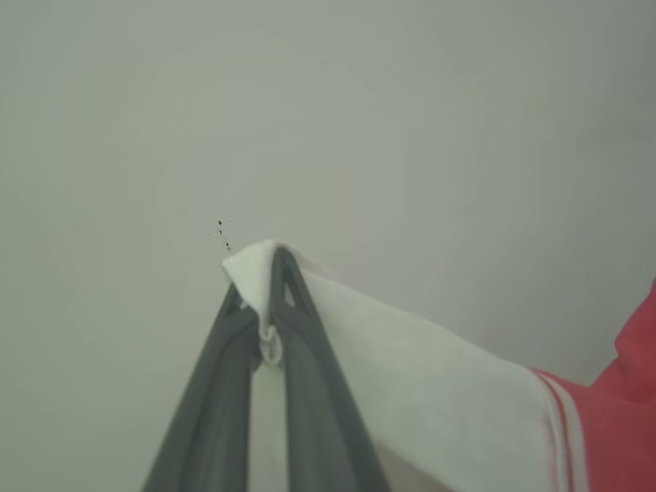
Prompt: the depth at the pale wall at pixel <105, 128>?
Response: 356 millimeters.

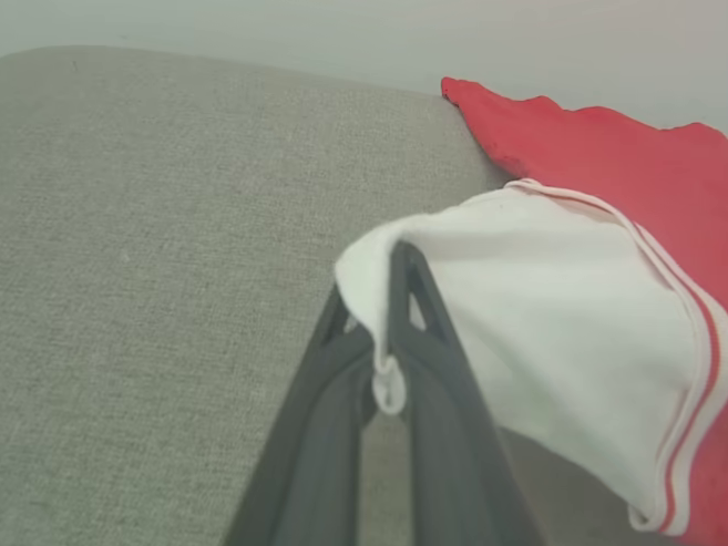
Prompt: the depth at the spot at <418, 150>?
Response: 355 millimeters.

